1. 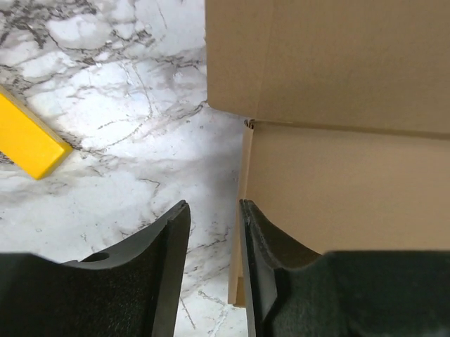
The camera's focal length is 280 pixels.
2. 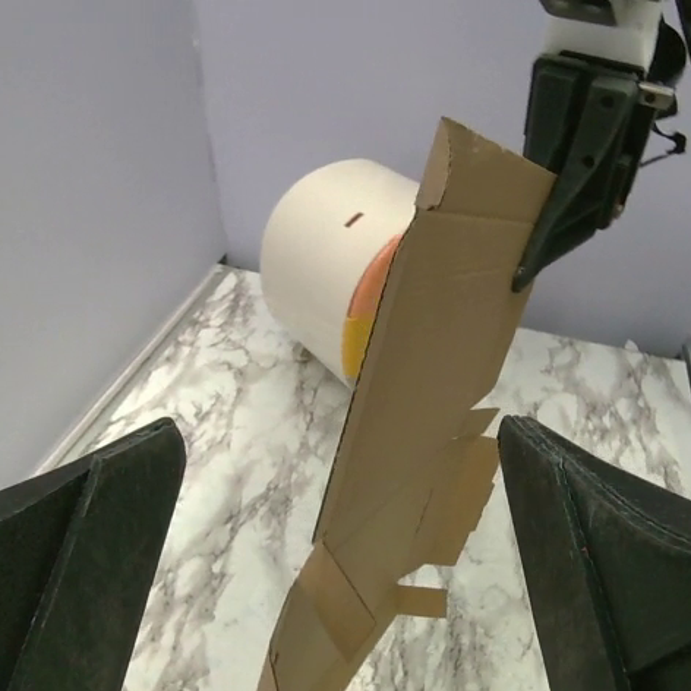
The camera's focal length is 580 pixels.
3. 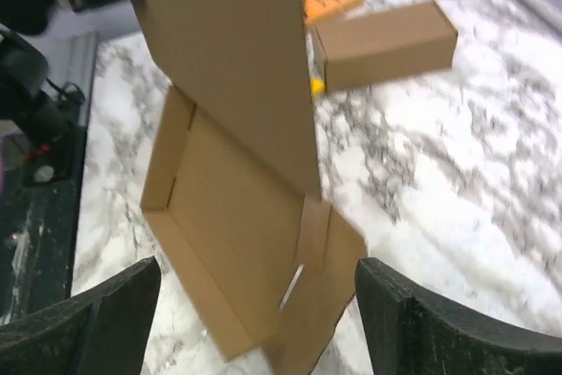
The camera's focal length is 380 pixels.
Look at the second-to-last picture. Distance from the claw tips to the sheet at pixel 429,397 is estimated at 14.4 cm.
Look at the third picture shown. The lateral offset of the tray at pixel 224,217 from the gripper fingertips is 3.3 cm left.
